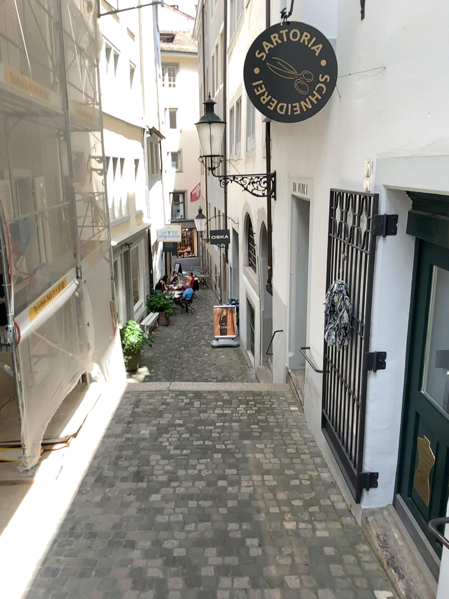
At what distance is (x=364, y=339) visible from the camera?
3.15 metres

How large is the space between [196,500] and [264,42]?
3.26 metres

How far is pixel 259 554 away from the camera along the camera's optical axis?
3139 millimetres

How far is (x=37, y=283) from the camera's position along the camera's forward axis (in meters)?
4.50

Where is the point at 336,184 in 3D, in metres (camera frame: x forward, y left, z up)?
(3.93, -0.87, 0.89)

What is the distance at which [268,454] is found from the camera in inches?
183

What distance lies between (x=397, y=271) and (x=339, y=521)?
1808 millimetres

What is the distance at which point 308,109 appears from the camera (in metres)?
3.21

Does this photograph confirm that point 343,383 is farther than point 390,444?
Yes

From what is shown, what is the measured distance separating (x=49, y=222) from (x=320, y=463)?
3.35 meters

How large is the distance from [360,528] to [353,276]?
67.0 inches

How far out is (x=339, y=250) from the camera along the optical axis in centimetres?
376

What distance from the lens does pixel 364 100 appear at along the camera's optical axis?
3.09 meters

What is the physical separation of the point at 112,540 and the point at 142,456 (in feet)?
4.30

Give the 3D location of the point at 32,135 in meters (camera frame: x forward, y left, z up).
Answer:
(4.31, 1.66, 1.40)

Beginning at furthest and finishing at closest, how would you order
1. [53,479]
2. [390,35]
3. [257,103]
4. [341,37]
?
1. [53,479]
2. [341,37]
3. [257,103]
4. [390,35]

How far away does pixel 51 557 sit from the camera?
3.12 m

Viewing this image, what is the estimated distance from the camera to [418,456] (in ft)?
9.85

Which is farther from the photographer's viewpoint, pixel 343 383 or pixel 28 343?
pixel 28 343

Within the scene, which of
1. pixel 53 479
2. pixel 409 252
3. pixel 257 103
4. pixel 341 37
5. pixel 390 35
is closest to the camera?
pixel 390 35

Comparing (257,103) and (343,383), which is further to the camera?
(343,383)

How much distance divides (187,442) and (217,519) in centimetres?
141

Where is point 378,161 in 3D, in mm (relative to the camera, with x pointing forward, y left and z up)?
(2830, -868, 771)
